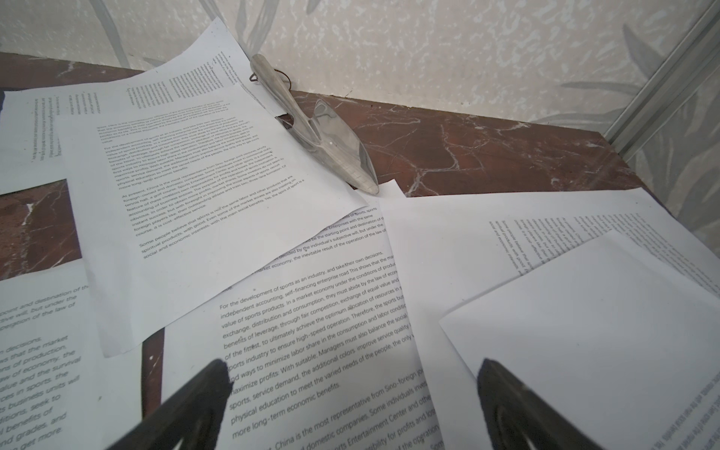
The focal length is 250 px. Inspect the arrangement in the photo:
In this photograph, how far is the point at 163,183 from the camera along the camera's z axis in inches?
9.73

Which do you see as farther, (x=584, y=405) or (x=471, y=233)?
(x=471, y=233)

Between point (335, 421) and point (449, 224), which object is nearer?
point (335, 421)

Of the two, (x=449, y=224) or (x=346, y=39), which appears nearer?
(x=449, y=224)

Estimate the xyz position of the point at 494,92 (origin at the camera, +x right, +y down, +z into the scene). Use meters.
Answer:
(0.214, -0.188, 0.378)

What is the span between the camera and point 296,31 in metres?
0.369

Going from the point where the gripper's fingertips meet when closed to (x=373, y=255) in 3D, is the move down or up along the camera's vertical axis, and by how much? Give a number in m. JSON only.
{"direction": "up", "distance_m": 0.028}

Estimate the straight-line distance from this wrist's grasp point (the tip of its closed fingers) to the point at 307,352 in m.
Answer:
0.072

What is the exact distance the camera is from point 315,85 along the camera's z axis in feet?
1.351

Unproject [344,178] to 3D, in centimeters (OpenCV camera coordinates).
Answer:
(-0.7, -4.6, 25.9)

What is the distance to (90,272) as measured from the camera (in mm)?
183

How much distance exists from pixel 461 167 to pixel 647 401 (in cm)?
22.0

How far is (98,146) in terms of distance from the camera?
27.5 centimetres

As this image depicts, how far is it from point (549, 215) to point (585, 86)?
0.241 meters

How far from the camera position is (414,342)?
0.165 meters

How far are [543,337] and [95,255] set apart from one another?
1.079ft

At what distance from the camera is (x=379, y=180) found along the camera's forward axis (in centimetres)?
26.7

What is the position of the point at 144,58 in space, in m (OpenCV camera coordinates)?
(-0.352, -0.269, 0.431)

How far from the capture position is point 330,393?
0.144m

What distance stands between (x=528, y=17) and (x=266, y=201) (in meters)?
0.385

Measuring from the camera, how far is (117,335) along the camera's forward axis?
0.158m

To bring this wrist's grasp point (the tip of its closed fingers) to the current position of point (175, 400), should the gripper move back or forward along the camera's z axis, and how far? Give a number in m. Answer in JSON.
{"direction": "back", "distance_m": 0.022}

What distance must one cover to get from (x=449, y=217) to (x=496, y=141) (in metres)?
0.167

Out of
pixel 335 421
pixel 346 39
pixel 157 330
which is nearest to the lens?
pixel 335 421

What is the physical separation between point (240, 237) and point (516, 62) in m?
0.415

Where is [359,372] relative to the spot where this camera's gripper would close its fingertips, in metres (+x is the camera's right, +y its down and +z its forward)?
(0.006, 0.032, 0.058)

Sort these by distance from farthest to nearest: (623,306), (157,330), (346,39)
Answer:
(346,39), (623,306), (157,330)
